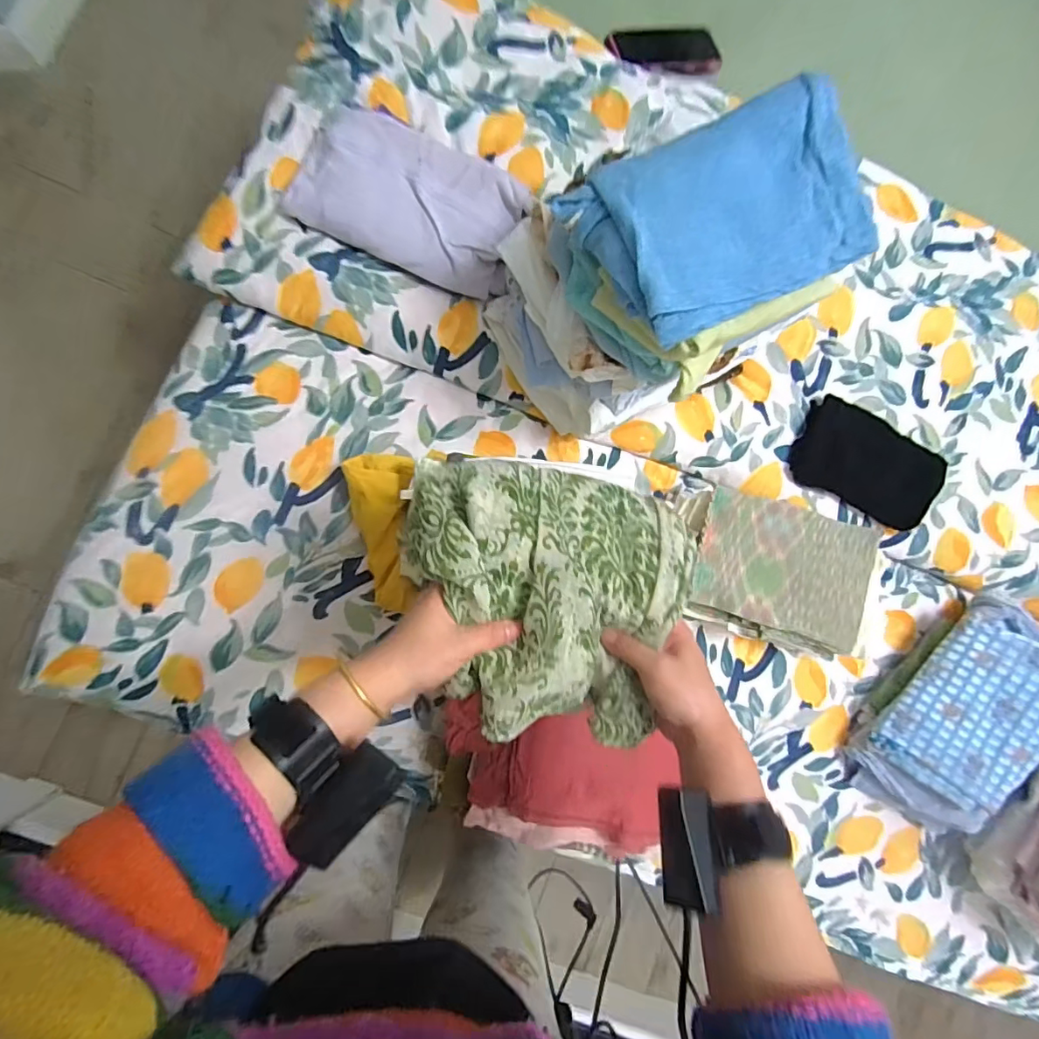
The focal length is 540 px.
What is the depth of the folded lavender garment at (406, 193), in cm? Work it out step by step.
Edge pixels: (289, 184), (506, 284)
Physical size ≈ 29.0 cm
Size in the image = √((506 - 289)² + (284 - 184)²) = 239 px
Distance = focal length × physical size / size in the image = 540 × 29.0 / 239 = 65.5 cm
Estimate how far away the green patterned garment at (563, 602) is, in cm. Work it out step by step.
Edge pixels: (400, 561), (694, 561)
Physical size ≈ 22.7 cm
Size in the image = 694 - 400 = 294 px
Distance = focal length × physical size / size in the image = 540 × 22.7 / 294 = 41.7 cm
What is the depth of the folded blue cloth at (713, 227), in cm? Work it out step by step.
Edge pixels: (573, 241), (841, 116)
Physical size ≈ 24.3 cm
Size in the image = √((841 - 573)² + (241 - 116)²) = 296 px
Distance = focal length × physical size / size in the image = 540 × 24.3 / 296 = 44.3 cm
